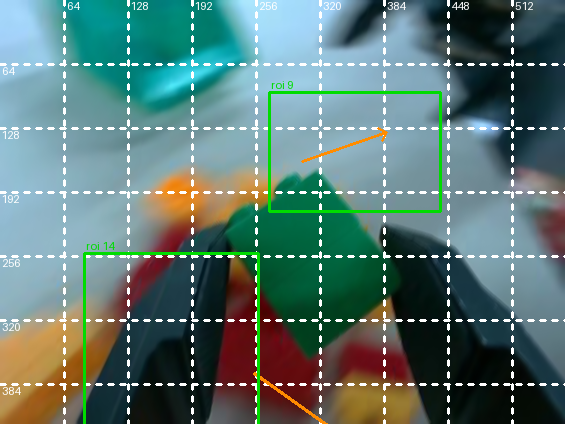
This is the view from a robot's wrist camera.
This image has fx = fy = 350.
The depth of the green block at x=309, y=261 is nine centimetres.
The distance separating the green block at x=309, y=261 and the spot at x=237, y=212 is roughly three centimetres.
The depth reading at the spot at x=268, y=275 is nine centimetres.
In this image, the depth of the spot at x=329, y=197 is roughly nine centimetres.
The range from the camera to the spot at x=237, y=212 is ten centimetres.
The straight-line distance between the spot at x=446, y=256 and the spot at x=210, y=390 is six centimetres.
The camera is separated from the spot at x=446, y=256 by seven centimetres.
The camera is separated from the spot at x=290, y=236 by nine centimetres.
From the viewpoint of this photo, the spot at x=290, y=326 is nine centimetres away.
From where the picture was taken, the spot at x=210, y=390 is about seven centimetres away.
